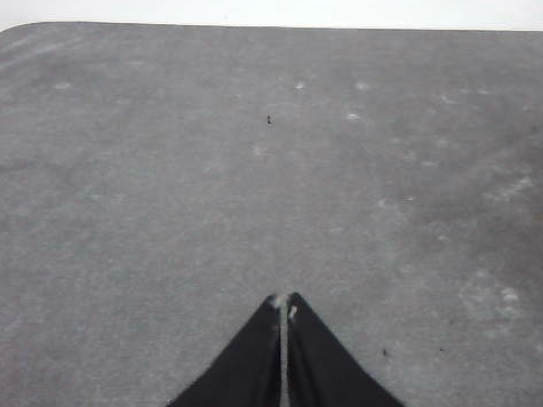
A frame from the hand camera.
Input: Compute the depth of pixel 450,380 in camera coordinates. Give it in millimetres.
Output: 245 millimeters.
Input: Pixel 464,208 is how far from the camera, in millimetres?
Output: 355 millimeters.
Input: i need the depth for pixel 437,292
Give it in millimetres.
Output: 292 millimeters.
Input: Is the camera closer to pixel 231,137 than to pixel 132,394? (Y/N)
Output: N.
